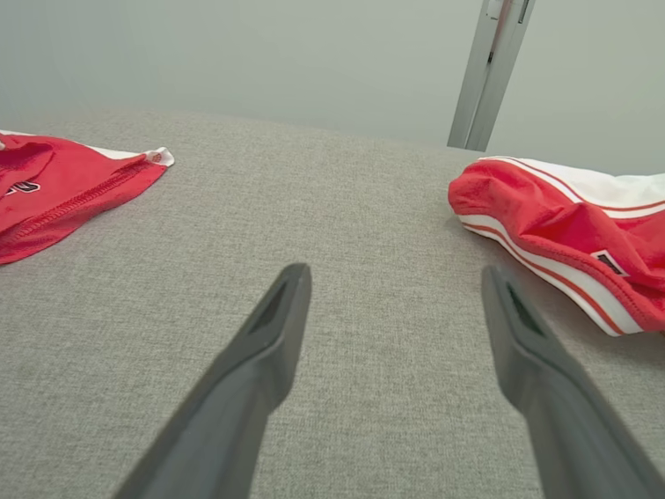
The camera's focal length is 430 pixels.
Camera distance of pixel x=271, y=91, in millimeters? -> 741 mm, roughly.
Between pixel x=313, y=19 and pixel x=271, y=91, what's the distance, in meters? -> Around 0.135 m, point to point.
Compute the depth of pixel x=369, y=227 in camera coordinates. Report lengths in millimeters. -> Somewhere near 300 mm.
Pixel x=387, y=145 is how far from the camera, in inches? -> Depth: 17.4 in.
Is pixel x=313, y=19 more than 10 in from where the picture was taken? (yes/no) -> yes
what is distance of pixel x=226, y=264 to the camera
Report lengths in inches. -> The camera is 10.2 in from pixel x=226, y=264.
